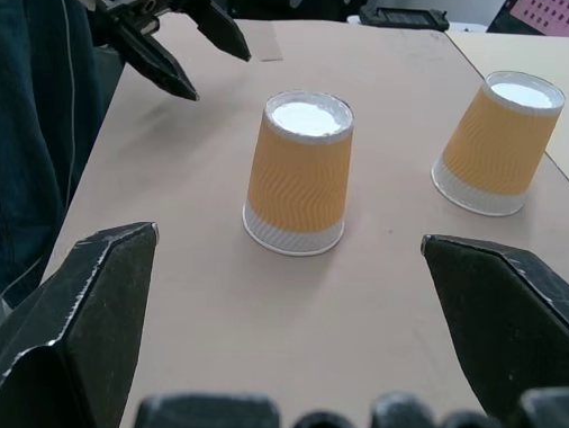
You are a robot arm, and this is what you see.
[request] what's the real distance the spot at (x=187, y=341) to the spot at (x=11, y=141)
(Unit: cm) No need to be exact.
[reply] 49 cm
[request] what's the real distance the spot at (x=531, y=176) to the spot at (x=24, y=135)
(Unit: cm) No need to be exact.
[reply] 60 cm
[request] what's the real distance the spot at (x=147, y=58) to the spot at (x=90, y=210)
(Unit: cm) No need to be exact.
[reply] 12 cm
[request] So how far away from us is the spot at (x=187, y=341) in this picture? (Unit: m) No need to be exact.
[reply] 0.24 m
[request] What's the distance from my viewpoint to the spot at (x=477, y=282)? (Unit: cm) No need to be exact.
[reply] 8 cm
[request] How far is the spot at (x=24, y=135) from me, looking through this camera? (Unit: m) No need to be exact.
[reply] 0.58 m
